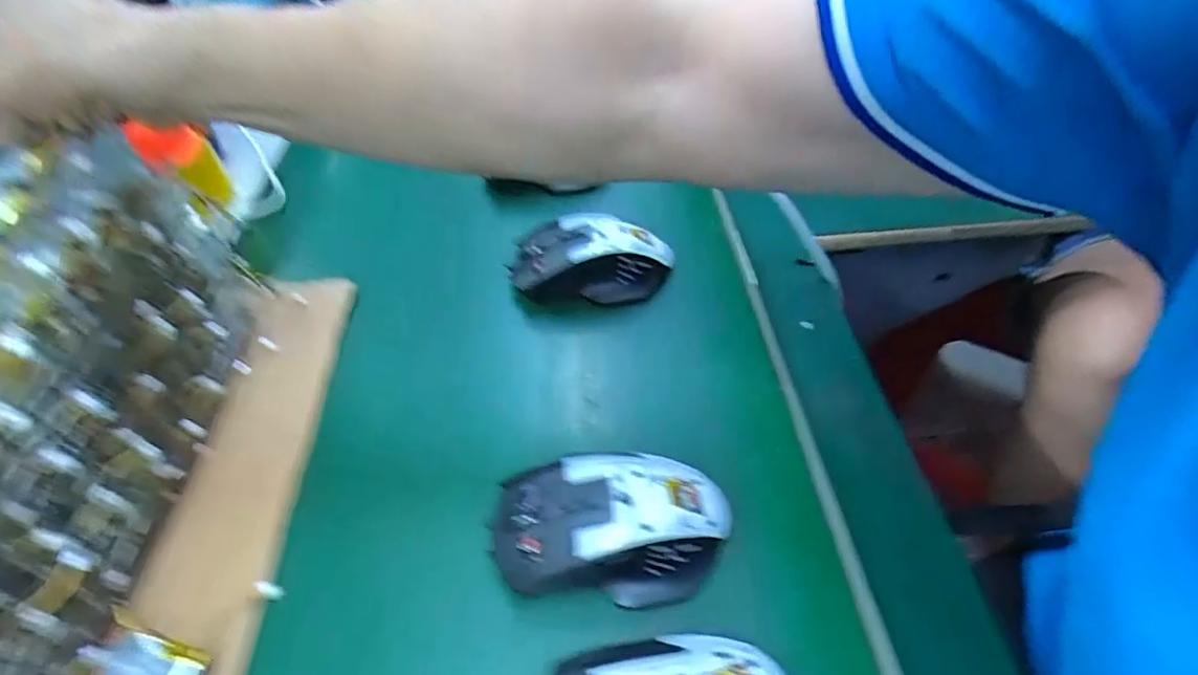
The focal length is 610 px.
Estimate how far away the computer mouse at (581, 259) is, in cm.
43.0
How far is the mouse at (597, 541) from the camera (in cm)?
29.2
